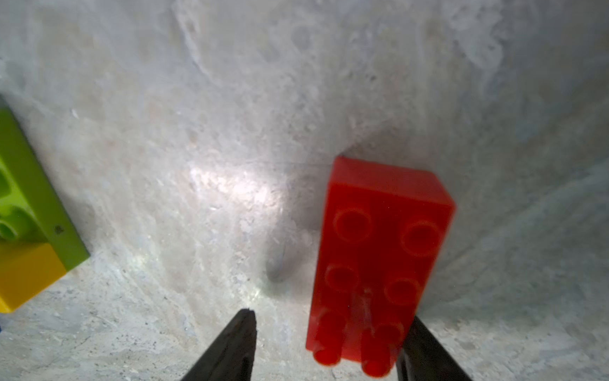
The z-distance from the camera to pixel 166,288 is 4.6 inches.
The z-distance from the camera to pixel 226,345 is 3.1 inches.
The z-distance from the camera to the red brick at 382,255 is 2.5 inches.
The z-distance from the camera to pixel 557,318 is 3.2 inches.
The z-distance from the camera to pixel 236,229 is 3.6 inches.
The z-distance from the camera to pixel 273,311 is 4.3 inches.
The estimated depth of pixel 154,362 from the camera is 5.9 inches.
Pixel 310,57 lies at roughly 2.5 inches from the camera.
